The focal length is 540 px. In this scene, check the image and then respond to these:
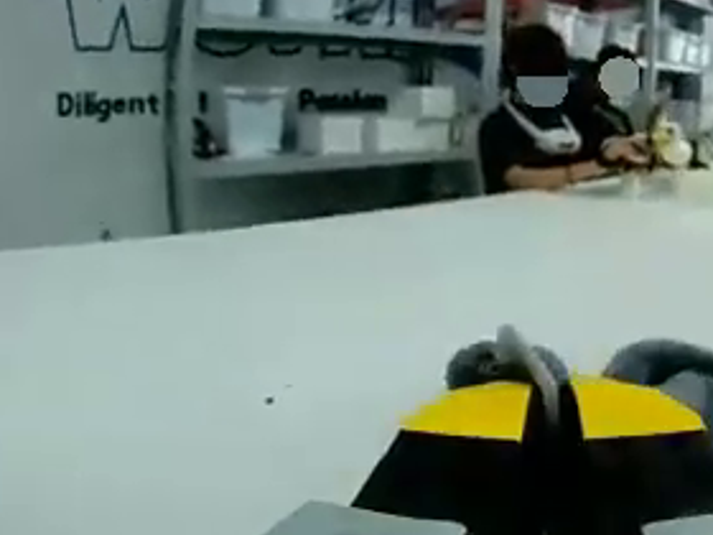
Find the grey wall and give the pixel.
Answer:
[29,14]

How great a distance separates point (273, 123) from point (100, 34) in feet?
3.257

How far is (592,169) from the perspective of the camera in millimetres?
1353

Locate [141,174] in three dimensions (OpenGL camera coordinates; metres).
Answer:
(-1.092, 0.381, -2.524)

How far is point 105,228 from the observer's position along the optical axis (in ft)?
8.202

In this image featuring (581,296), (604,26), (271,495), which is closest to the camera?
(271,495)

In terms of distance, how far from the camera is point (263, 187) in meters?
2.758

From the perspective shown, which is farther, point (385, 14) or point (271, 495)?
point (385, 14)

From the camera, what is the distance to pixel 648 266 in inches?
31.17

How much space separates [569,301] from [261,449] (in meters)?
0.462

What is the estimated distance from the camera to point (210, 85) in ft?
8.299

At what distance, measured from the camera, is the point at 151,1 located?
2274 mm

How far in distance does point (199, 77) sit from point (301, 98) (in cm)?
58.0

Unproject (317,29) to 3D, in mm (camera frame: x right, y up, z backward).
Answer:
(-201, 936, -2058)

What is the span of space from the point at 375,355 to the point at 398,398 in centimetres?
9.0

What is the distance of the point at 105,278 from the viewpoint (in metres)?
0.801

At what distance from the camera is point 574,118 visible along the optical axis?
5.696 ft

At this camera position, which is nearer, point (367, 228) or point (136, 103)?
point (367, 228)
